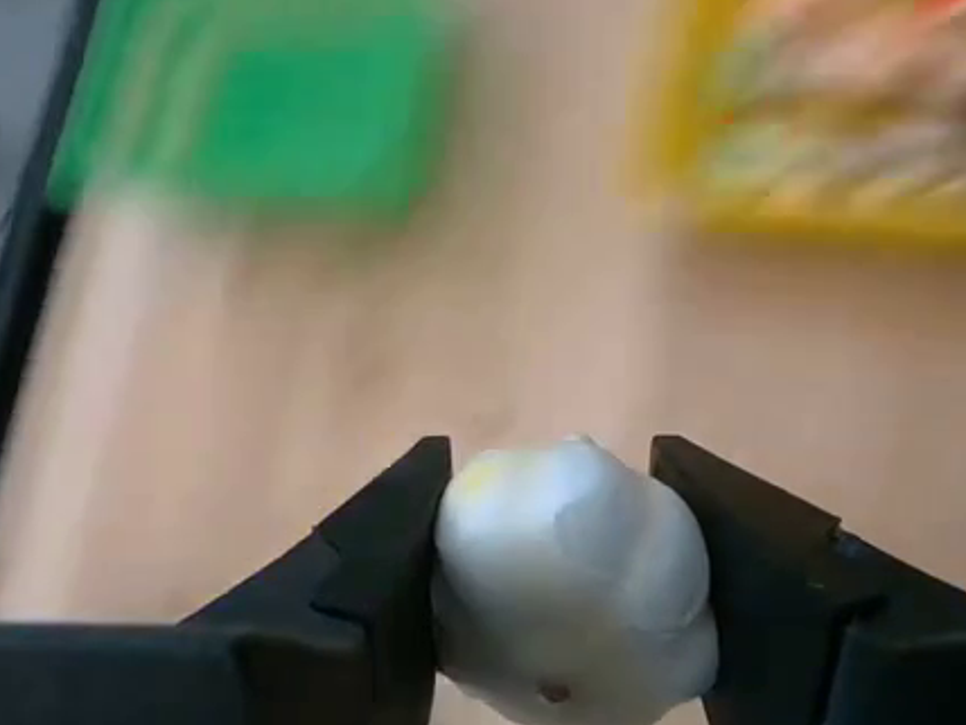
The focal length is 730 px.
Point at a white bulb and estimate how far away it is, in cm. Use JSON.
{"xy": [574, 574], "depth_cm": 7.6}
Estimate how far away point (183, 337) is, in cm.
33.1
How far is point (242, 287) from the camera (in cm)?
32.7
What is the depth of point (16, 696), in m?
0.036
